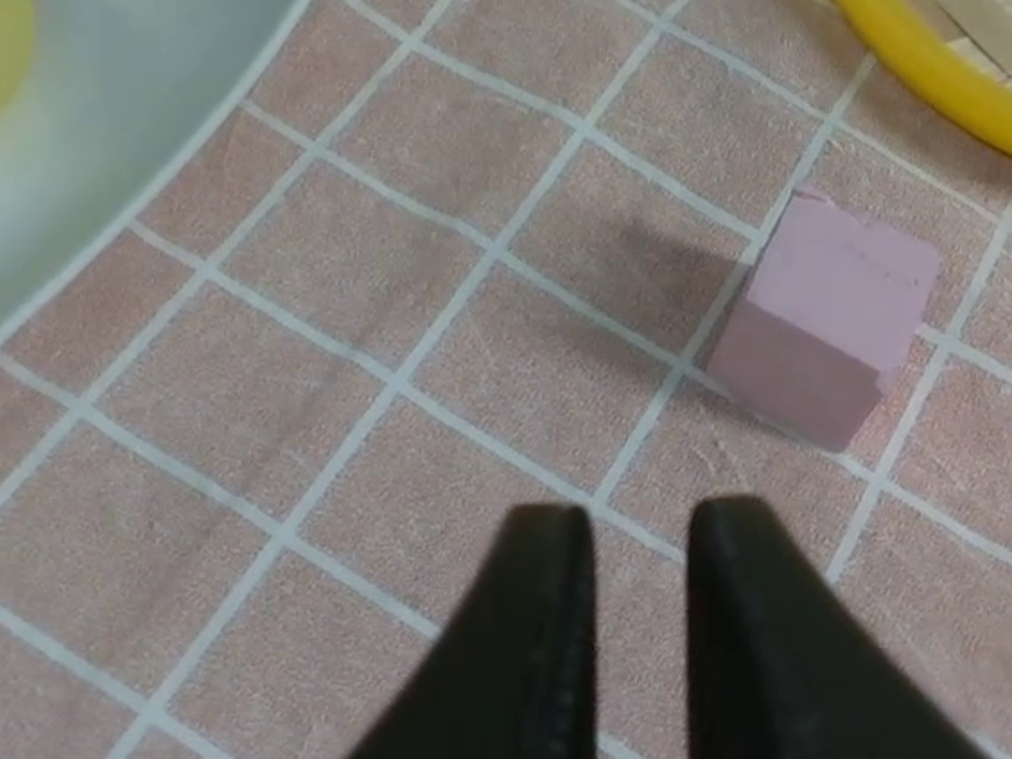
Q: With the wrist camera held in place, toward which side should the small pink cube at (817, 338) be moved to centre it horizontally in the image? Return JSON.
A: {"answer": "left"}
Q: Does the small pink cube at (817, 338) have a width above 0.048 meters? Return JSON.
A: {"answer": false}
